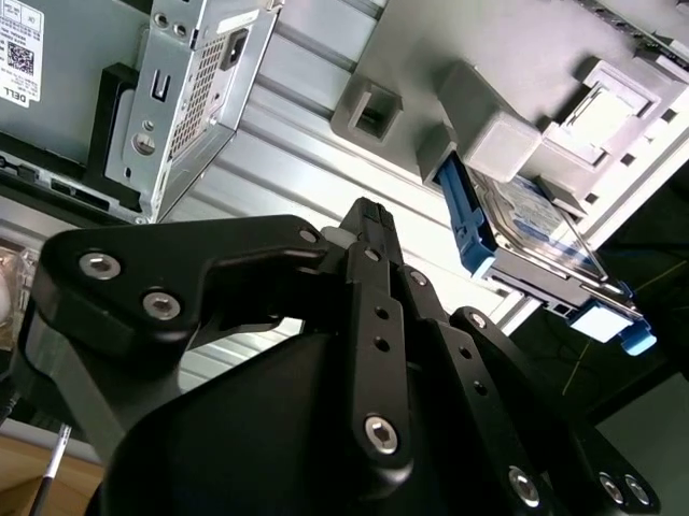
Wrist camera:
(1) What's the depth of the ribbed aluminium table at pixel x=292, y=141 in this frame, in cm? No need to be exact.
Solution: 35
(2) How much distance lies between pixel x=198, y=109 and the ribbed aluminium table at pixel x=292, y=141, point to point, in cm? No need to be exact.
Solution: 10
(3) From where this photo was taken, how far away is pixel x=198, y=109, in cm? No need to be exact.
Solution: 26
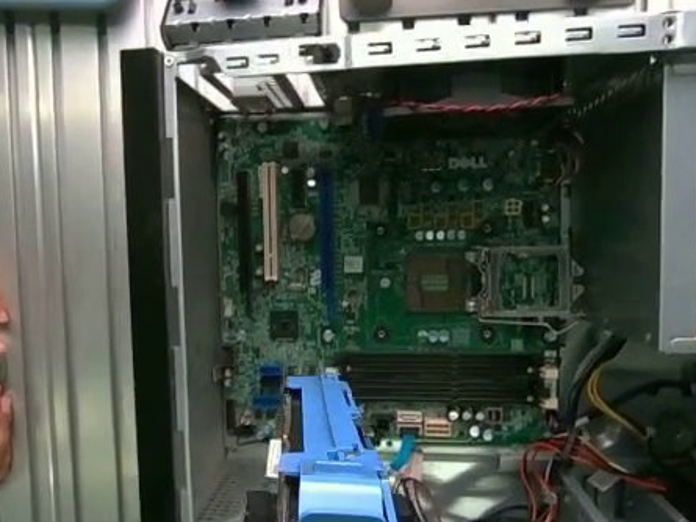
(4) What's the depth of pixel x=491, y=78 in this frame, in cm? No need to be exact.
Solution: 30
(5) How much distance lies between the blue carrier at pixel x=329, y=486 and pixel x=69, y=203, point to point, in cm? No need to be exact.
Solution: 43
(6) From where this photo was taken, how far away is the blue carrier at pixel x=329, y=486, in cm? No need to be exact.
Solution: 13
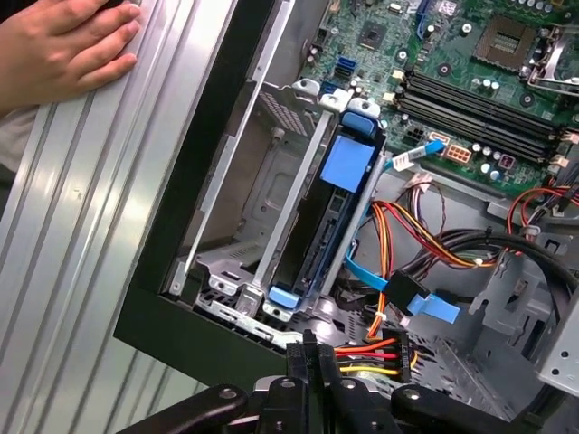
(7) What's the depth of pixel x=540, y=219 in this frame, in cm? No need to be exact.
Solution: 29
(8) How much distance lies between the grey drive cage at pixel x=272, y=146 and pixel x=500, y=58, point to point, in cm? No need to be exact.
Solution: 22
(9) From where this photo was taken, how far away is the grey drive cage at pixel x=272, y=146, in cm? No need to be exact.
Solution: 36
